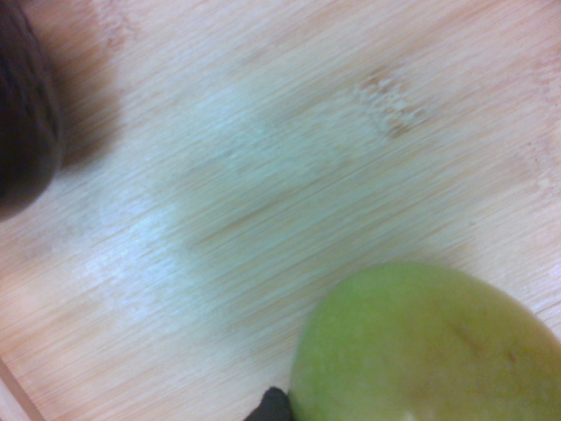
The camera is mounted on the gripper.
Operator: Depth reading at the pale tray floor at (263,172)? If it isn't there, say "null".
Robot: 14.3 cm
